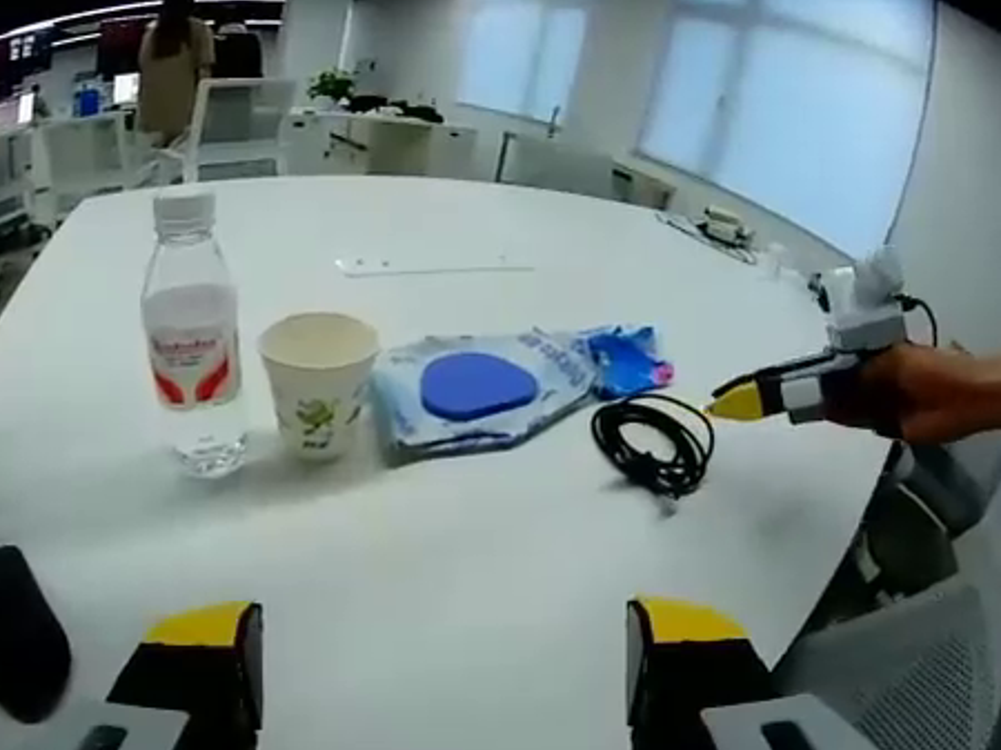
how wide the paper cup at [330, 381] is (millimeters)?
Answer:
61 millimeters
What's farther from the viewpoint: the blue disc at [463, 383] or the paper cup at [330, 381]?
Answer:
the blue disc
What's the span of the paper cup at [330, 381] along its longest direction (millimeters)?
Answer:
90 millimeters
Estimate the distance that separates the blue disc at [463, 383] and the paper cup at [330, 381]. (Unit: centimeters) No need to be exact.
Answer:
15 centimeters
